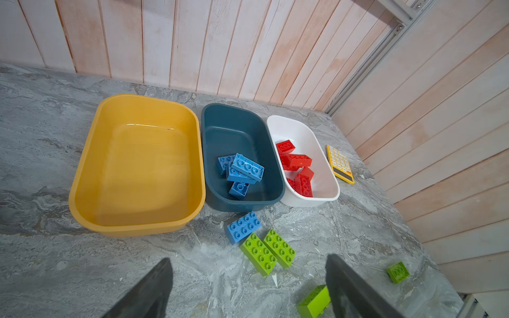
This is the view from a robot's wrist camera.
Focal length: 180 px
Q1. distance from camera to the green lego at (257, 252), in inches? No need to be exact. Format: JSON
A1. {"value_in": 12}

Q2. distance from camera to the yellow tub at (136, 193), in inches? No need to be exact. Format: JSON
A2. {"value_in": 12}

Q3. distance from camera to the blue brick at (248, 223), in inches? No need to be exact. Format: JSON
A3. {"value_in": 13}

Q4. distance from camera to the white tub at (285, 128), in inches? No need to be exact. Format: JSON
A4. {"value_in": 21}

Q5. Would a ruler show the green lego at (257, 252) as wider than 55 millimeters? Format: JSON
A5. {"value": false}

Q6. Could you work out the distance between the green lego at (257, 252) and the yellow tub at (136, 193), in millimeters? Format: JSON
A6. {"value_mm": 227}

